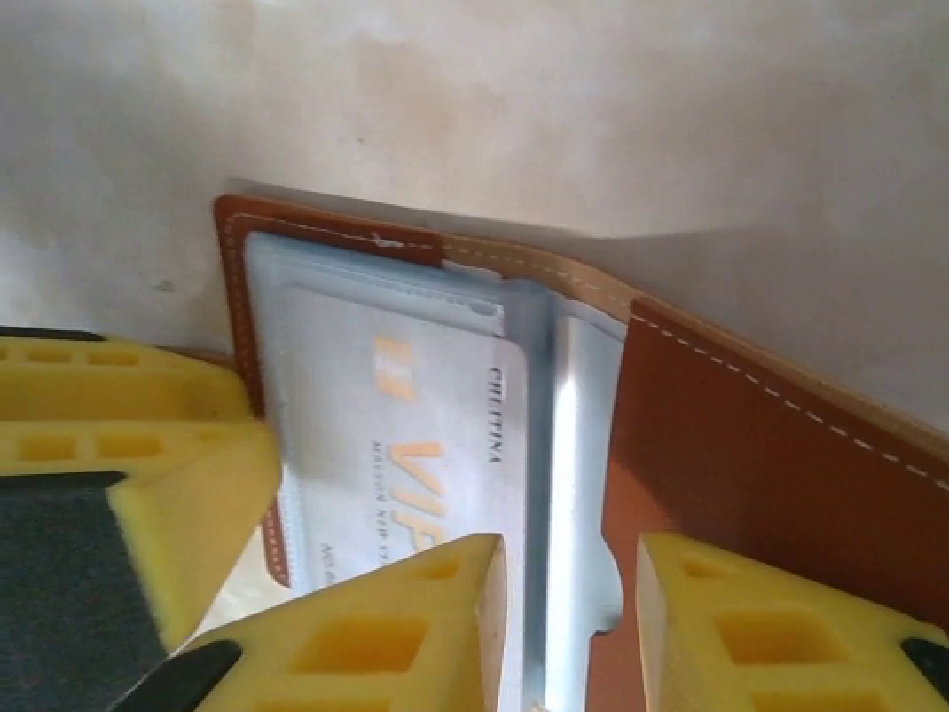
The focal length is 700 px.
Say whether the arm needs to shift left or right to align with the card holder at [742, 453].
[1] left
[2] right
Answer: [2]
